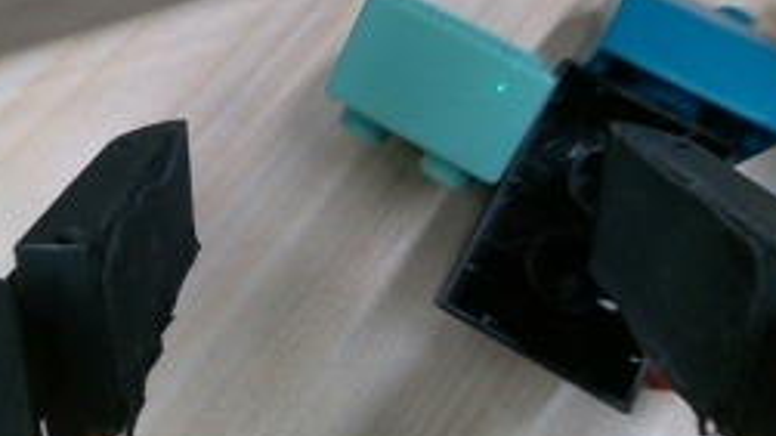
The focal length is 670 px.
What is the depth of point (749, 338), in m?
0.065
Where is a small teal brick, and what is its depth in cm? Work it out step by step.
Location: (434, 81)
Edge pixels: (343, 48), (521, 135)
Span in the image = √((521 − 343)² + (135 − 48)²) = 198 px
Real span ≈ 3.1 cm
Distance from the camera = focal length × real span / span in the image = 670 × 3.1 / 198 = 10.5 cm
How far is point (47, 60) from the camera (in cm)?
14.2
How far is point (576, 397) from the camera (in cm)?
12.0
